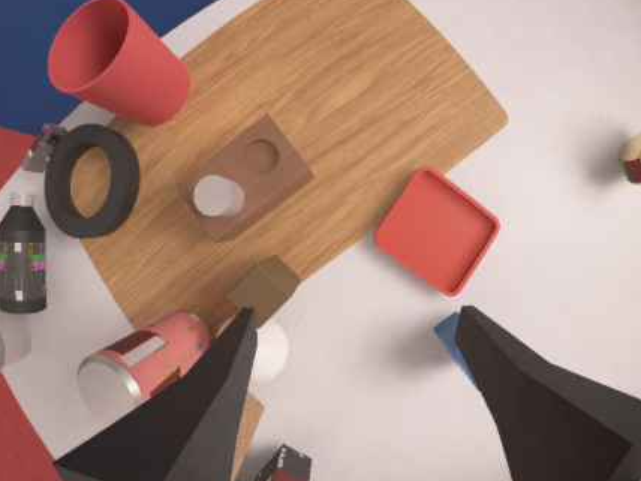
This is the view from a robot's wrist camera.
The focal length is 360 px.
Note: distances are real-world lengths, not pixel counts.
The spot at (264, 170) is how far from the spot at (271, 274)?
7.7cm
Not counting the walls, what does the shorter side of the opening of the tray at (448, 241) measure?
7.3cm
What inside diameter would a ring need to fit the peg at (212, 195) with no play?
2.7cm
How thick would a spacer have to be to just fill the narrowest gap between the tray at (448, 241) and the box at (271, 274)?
6.9cm
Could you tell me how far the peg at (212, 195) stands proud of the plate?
3.1cm
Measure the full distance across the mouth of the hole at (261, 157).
2.7cm
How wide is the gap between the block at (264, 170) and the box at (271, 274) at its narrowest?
3.2cm
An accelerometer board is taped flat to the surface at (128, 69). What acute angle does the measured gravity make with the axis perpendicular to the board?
89 deg
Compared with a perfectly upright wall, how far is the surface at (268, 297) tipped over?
90 deg
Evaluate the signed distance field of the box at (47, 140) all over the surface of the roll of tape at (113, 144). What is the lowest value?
1.9cm
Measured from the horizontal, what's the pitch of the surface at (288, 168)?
0 deg
